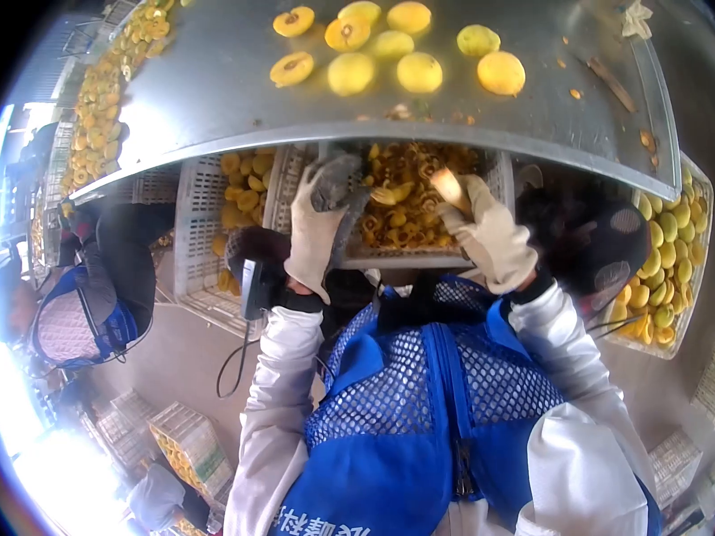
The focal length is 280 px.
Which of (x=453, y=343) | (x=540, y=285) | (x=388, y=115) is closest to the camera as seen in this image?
(x=453, y=343)

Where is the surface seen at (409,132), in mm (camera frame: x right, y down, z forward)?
(57, -158, 288)

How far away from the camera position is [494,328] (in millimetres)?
227

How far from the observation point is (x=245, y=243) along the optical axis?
441mm

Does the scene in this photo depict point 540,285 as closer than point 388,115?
Yes

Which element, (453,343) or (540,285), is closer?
(453,343)

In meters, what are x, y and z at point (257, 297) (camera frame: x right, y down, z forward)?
(-0.113, 0.033, 0.294)

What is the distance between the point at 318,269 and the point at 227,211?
0.666 meters

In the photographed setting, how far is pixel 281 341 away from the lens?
0.964 ft

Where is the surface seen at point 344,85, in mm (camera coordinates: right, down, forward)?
(-26, -265, 334)

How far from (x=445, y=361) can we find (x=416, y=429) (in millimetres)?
58

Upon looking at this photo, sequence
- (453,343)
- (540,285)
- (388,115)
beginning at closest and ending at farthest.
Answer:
(453,343) < (540,285) < (388,115)

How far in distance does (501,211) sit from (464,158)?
46.7 cm

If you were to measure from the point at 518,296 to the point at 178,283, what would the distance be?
84.4 cm

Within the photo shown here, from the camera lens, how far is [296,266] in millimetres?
289

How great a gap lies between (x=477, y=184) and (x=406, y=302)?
0.166 metres

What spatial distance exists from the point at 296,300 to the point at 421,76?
0.331 meters

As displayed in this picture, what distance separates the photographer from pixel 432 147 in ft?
2.208

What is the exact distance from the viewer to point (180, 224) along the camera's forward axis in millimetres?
672

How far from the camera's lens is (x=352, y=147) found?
720 mm

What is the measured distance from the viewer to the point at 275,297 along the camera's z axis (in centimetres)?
28.8

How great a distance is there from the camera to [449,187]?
0.266m
